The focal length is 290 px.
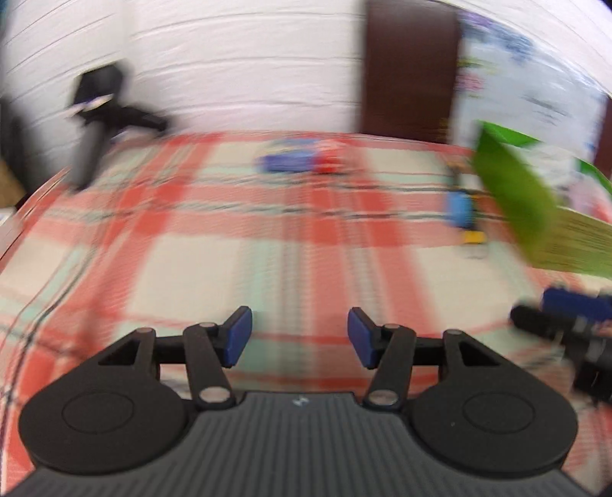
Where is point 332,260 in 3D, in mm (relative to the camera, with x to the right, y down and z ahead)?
(25, 11, 201)

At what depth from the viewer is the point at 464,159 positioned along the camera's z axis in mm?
364

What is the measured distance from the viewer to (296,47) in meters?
0.356

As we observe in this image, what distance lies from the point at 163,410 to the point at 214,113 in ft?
1.521

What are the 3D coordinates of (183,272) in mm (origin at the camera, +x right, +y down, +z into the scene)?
(-79, 19, 186)

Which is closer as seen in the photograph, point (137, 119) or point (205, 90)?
point (137, 119)

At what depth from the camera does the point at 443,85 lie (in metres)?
0.361

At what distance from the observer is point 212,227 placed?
0.733 feet

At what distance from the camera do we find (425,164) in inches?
13.07

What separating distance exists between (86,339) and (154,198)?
157 millimetres

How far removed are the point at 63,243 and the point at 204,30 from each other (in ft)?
1.177

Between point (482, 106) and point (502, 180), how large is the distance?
0.742ft

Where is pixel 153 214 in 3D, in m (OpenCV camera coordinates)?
(-0.130, -0.028, 0.234)

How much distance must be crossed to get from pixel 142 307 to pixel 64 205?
0.722 feet

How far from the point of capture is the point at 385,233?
8.85 inches

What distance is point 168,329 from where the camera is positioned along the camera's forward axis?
0.151m

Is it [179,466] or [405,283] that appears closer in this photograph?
[179,466]

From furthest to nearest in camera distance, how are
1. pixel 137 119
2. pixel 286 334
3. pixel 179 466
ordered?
pixel 137 119 > pixel 286 334 > pixel 179 466

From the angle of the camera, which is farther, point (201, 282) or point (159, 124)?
point (159, 124)

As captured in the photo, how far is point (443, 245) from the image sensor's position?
21.4 cm

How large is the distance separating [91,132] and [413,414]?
0.423 meters

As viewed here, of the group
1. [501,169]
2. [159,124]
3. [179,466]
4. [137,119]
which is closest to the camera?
[179,466]

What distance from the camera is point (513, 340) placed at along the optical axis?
0.143m
